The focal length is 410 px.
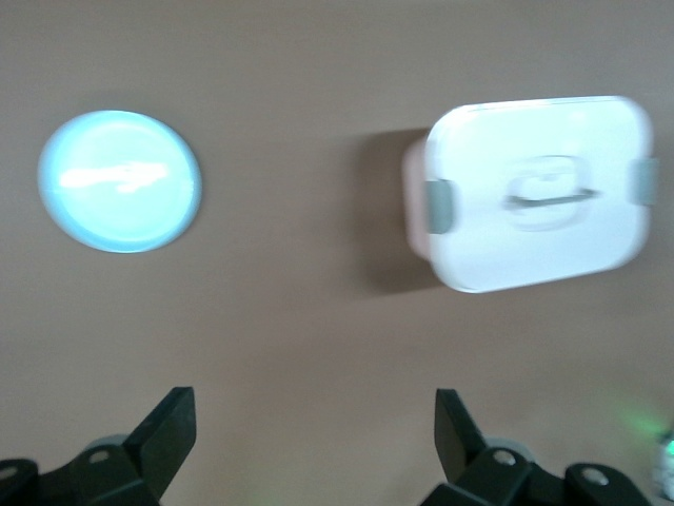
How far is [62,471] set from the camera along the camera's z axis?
106mm

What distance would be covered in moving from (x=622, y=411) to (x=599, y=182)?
55.2 centimetres

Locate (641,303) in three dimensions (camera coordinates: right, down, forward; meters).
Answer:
(0.596, 0.090, 0.800)

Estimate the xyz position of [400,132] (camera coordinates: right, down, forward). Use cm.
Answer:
(9.3, -19.4, 63.2)

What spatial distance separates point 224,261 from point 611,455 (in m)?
0.87

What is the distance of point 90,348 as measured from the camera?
0.57 m

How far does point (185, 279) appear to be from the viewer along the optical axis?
0.59 m

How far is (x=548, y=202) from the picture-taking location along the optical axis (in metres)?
0.54

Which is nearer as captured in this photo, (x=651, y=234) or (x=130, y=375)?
(x=130, y=375)

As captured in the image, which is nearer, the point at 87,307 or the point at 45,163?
the point at 45,163

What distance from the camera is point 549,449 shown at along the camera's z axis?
2.628ft

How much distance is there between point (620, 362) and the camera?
811 millimetres

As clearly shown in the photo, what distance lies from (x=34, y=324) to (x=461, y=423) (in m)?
0.63

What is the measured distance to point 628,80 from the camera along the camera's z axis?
0.71 metres

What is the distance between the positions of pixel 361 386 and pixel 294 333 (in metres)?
0.15

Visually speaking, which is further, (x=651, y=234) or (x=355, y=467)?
(x=651, y=234)

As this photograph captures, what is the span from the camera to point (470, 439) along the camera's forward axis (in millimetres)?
116
